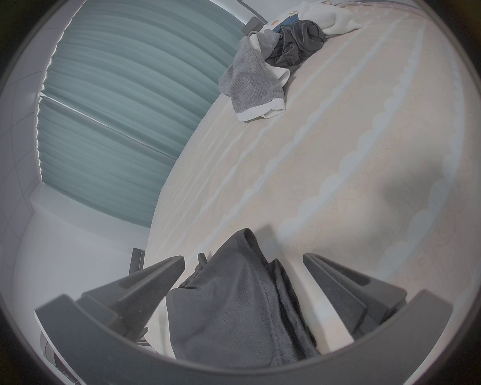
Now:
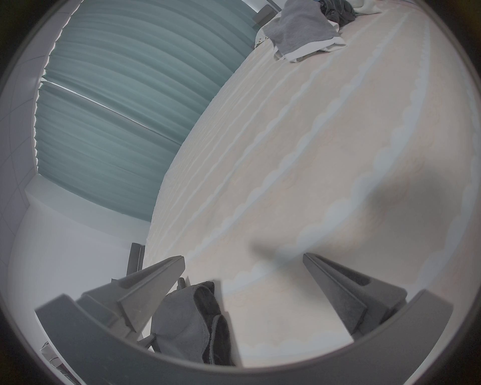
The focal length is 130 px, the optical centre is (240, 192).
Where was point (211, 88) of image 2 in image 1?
[202, 105]
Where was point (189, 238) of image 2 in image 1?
hidden
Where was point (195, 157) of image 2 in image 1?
[177, 192]
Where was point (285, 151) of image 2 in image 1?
[206, 233]
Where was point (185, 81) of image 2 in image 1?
[177, 99]
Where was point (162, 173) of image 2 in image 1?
[159, 184]
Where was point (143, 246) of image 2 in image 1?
[143, 251]
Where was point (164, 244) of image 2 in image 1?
[157, 260]
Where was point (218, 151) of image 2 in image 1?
[187, 202]
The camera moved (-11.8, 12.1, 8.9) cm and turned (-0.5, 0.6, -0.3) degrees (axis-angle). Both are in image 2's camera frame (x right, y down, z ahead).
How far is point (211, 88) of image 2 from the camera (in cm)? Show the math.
Same point in image 1: (202, 105)
Lens distortion: too large to triangulate
Depth ≈ 109.2 cm
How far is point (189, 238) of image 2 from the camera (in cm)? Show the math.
Same point in image 1: hidden, so can't triangulate
Depth ≈ 25.3 cm
